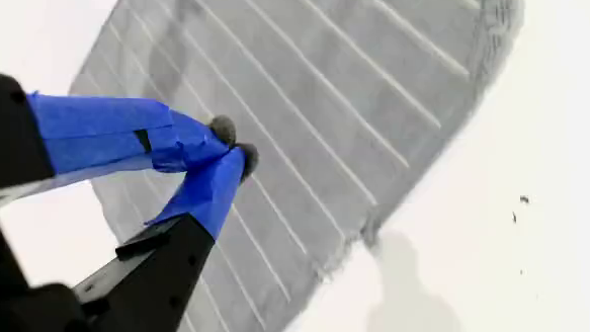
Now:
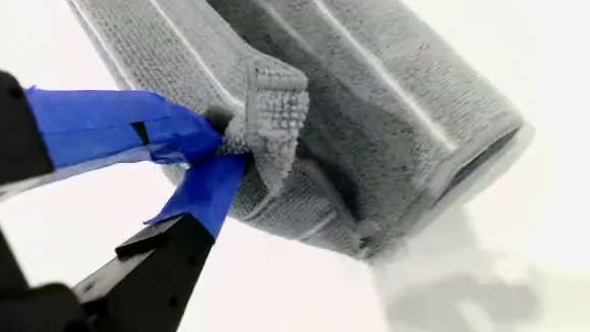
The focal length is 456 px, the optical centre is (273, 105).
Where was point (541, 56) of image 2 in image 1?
[349, 265]
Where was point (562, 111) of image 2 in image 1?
[355, 306]
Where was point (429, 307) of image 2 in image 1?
out of view
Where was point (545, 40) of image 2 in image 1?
[352, 256]
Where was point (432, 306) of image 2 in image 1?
out of view
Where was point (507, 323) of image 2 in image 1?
out of view
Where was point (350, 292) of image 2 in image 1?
out of view
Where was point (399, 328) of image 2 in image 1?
out of view
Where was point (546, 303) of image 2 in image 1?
out of view
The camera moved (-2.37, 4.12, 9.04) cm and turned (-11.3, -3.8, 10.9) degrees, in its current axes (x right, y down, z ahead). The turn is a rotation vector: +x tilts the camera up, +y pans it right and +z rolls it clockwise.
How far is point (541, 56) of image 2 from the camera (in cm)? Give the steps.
In image 1: (349, 265)
Lens distortion: small
With the camera's turn undone = (349, 265) rotated by (11.3, 3.8, -10.9) degrees = (396, 152)
Parallax in x = 396 - 541 = -145 px
Pixels from centre = 396 - 273 = 123 px
Depth = (focal length * move right - pixels from centre * move ahead) / parallax = (456 * (-2.37) - 123 * 9.04) / (-145) = (-1080.72 - 1111.92) / (-145) = -2192.64 / (-145) = 15.1 cm
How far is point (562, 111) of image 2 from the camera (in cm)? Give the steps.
In image 1: (355, 306)
Lens distortion: small
With the camera's turn undone = (355, 306) rotated by (11.3, 3.8, -10.9) degrees = (407, 188)
Parallax in x = 407 - 562 = -155 px
Pixels from centre = 407 - 273 = 134 px
Depth = (focal length * move right - pixels from centre * move ahead) / parallax = (456 * (-2.37) - 134 * 9.04) / (-155) = (-1080.72 - 1211.36) / (-155) = -2292.08 / (-155) = 14.8 cm
